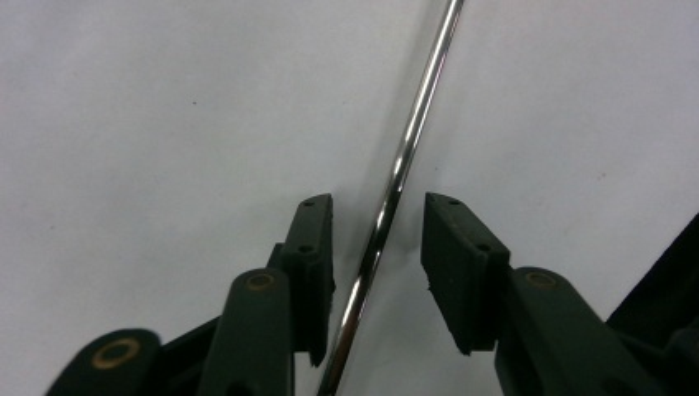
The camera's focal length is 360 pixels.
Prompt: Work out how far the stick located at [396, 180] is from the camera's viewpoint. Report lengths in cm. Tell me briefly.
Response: About 11.4 cm.

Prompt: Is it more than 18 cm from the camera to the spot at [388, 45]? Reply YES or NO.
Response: NO

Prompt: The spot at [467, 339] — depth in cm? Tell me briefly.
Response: The spot at [467, 339] sits about 7.5 cm away.

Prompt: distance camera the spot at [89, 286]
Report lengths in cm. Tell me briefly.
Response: I'd estimate 11.3 cm.

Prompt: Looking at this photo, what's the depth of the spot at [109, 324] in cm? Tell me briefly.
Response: That's 11.4 cm.

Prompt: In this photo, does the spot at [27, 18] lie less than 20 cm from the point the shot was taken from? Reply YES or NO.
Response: YES

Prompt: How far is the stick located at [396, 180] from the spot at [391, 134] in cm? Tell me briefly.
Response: It's about 1.5 cm.

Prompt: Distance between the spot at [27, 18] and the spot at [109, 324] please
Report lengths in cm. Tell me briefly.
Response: About 9.5 cm, straight-line.

